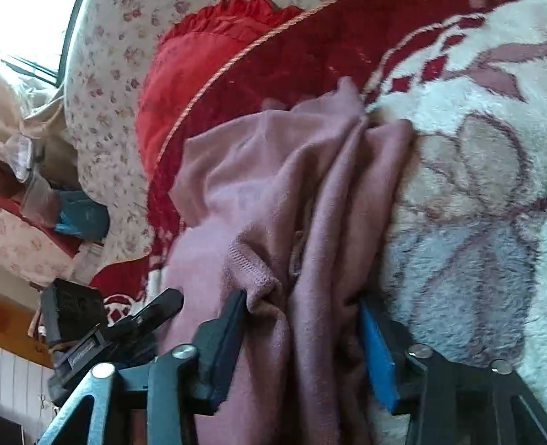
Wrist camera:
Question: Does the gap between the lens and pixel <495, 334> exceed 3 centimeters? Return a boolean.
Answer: true

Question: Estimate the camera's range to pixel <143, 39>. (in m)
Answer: 0.408 meters

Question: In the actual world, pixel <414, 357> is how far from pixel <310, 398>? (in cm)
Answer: 4.4 centimeters

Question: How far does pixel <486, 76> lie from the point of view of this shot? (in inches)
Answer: 4.3 inches

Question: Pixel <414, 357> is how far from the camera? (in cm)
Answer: 6.8 centimeters

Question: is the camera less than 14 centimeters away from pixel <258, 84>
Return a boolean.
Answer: false

